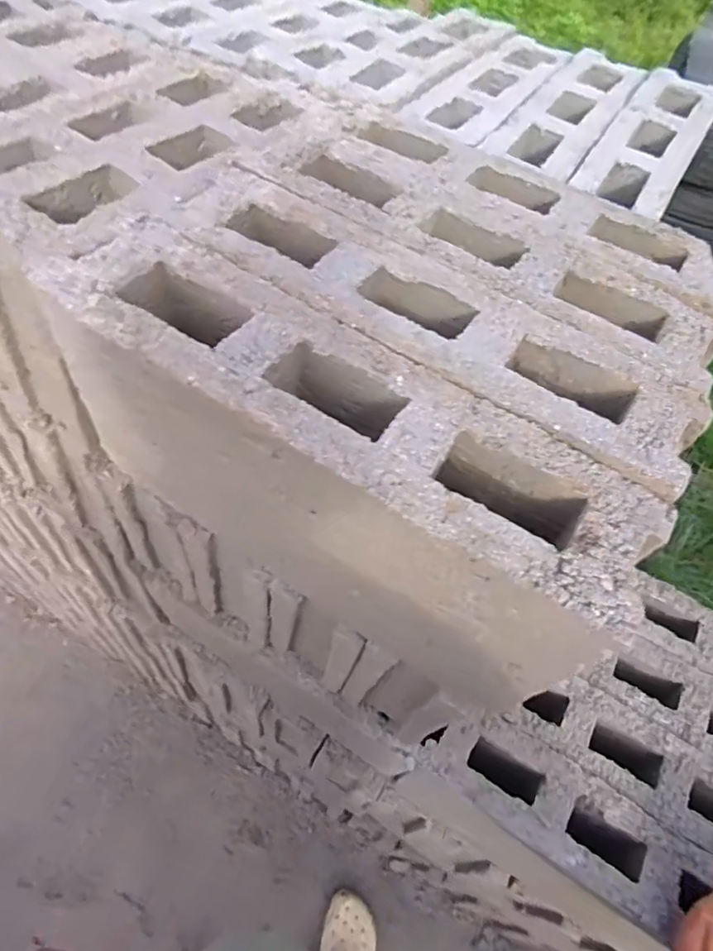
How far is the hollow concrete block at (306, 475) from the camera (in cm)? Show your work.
Edges: (28, 258), (640, 612)
Physical size: about 51.3 cm
Apparent size = sqrt((640 - 28)^2 + (612 - 258)^2) = 707 px
Focal length: about 550 px
Distance = focal length * physical size / apparent size = 550 * 51.3 / 707 = 39.9 cm
